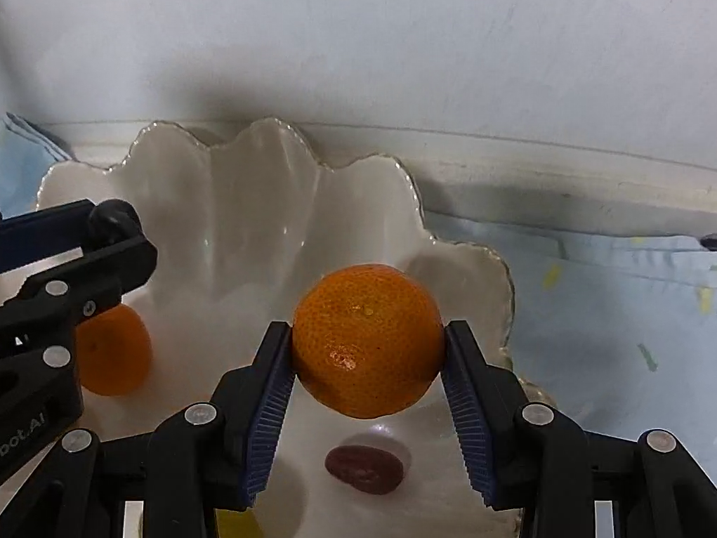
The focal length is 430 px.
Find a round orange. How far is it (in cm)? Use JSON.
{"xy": [367, 332], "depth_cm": 10.5}
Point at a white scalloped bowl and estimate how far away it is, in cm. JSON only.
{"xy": [246, 221], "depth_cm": 21.1}
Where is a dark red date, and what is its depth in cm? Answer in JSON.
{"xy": [375, 471], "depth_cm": 15.1}
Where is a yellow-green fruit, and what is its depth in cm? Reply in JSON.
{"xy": [239, 529], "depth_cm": 12.4}
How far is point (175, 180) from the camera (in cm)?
20.9
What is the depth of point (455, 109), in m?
0.20
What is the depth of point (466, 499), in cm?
12.8
